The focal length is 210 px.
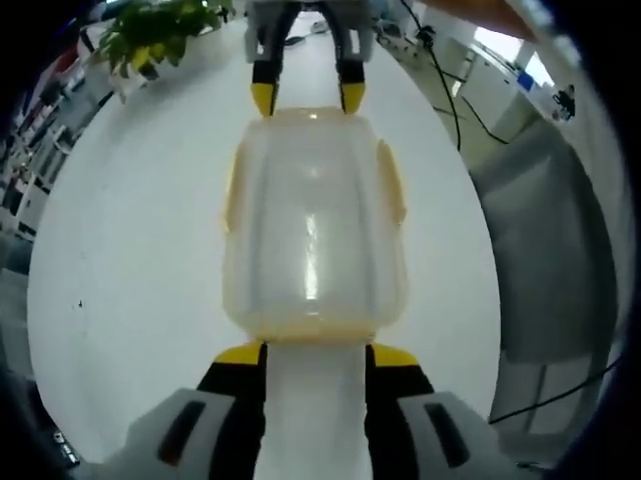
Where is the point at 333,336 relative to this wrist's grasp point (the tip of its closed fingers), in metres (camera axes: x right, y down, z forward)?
(0.016, 0.027, 0.048)

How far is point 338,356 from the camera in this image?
0.547 feet

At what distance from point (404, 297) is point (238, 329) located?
156mm

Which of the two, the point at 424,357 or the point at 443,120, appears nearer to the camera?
the point at 424,357

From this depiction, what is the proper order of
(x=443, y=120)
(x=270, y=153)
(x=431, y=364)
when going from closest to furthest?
(x=431, y=364) → (x=270, y=153) → (x=443, y=120)

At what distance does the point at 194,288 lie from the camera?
18.1cm

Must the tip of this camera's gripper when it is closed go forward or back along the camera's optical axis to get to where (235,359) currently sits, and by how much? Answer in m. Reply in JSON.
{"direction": "back", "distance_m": 0.039}

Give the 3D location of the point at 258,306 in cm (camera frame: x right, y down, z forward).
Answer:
(-5.2, 5.2, 17.9)

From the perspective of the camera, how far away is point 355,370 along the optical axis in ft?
0.534

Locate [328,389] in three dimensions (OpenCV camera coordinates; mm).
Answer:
(10, 125, 156)

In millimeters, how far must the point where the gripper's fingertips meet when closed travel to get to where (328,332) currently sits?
55

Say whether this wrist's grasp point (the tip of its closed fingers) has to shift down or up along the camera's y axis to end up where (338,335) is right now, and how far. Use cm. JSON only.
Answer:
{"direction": "down", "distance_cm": 2.6}

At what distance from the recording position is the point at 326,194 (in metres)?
0.217

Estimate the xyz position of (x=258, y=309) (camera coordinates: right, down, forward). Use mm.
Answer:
(-52, 55, 178)

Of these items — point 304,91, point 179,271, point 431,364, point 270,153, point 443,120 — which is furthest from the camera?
point 443,120

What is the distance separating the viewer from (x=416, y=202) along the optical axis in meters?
0.218

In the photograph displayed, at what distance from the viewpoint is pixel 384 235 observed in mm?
204

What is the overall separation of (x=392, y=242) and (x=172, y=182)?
27.7cm

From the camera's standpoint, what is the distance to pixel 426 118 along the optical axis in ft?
0.905

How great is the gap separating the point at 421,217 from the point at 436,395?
19.5cm

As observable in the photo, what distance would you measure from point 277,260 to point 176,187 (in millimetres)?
170

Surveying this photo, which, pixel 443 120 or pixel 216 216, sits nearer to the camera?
pixel 216 216

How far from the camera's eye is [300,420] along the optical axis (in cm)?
14.5

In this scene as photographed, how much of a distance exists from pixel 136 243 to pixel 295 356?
23.2 cm

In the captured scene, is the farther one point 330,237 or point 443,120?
point 443,120

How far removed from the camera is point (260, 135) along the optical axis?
246 millimetres

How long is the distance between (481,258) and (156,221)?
39.8cm
